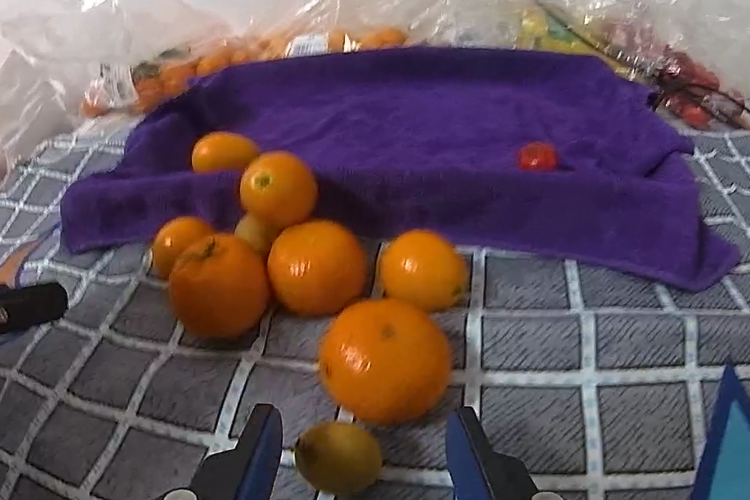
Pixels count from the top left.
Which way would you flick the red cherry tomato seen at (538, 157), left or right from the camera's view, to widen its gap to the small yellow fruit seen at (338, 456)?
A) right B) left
A
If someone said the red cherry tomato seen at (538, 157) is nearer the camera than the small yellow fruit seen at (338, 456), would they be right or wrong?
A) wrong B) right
A
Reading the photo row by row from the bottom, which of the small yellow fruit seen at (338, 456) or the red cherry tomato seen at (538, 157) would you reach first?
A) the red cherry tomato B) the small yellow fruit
B
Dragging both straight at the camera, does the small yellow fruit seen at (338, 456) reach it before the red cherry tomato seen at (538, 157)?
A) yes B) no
A
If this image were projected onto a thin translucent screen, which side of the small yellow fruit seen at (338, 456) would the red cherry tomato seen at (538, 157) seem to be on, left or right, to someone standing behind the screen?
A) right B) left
B
